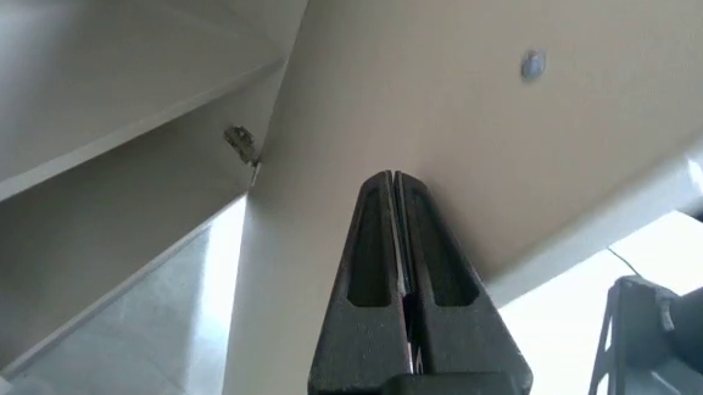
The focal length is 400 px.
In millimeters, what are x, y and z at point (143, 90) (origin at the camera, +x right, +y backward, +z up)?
(-179, -347, 92)

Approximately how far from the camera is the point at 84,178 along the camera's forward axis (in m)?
0.537

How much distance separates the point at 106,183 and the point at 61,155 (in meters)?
0.286

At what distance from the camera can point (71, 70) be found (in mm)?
327

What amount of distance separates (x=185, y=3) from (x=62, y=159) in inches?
8.94

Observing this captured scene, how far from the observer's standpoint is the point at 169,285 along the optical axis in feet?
2.134

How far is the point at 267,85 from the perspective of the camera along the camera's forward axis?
48.3 cm

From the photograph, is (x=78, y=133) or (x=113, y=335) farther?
(x=113, y=335)

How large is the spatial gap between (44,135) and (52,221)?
0.845 ft

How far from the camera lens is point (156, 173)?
587 mm

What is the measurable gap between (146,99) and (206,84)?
0.189 ft

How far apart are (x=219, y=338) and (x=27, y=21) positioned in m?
0.494

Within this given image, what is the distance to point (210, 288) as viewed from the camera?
682 millimetres

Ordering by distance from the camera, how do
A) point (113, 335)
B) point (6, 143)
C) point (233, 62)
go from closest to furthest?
point (6, 143) < point (233, 62) < point (113, 335)

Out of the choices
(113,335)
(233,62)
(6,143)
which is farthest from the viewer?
(113,335)

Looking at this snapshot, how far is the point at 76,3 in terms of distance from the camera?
1.196ft

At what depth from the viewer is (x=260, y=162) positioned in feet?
1.804

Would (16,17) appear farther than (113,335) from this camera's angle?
No

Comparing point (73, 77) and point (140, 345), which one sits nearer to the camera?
point (73, 77)

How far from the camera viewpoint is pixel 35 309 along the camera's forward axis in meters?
0.439

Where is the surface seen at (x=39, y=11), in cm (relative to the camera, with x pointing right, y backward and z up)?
(-26.3, -34.4, 15.7)

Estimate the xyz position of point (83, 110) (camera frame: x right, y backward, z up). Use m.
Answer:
(-0.208, -0.314, 0.068)

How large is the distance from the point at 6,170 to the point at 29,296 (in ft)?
0.822
